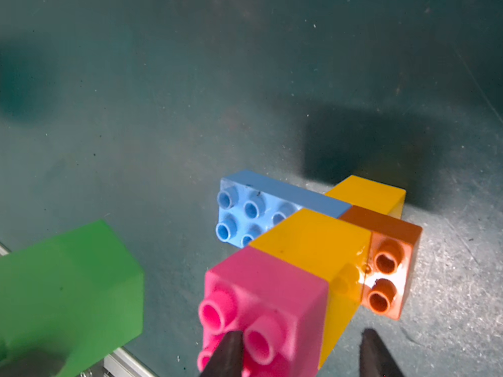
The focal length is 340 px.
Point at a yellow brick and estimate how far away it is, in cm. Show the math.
Location: (370, 195)
Opposite edges: (337, 184), (403, 205)
Apparent size = √((403 − 337)² + (205 − 184)²) = 69 px
True size ≈ 3.4 cm
Distance from the camera = focal length × true size / apparent size = 340 × 3.4 / 69 = 16.8 cm
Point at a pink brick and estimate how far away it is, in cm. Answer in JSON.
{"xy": [266, 297], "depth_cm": 9.0}
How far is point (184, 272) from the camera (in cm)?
28.3
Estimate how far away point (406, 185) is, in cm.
18.3
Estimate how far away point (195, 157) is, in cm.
25.5
